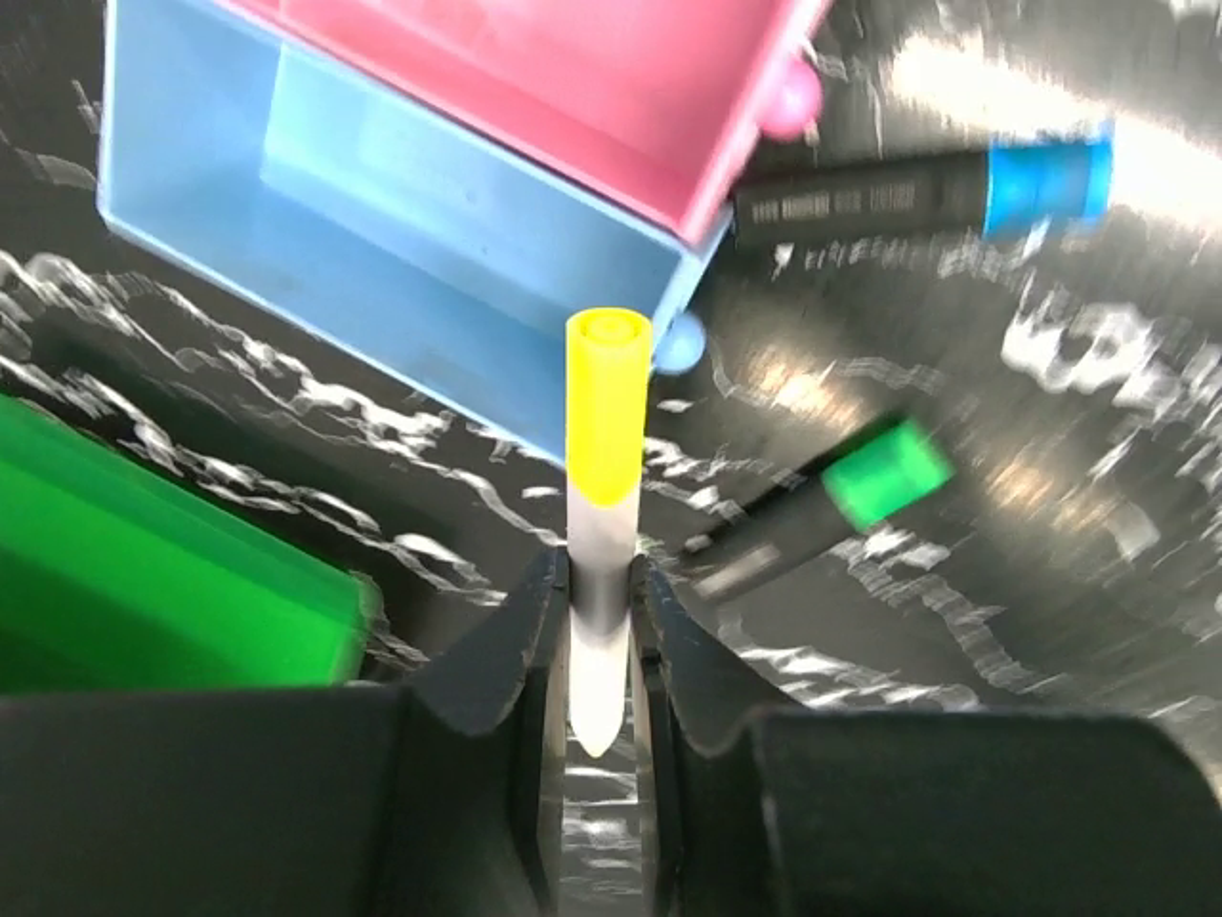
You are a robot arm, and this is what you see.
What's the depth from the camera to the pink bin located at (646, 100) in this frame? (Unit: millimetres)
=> Somewhere near 235 mm.
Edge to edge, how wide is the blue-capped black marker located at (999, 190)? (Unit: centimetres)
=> roughly 2.1 cm
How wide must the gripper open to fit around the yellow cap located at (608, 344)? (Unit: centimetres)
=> That'd be about 1.2 cm.
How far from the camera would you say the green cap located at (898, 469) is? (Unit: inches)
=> Estimated at 10.0 in.
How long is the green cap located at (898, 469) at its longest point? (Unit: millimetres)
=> About 38 mm.
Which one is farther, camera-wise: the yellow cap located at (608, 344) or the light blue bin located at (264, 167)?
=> I think the light blue bin.
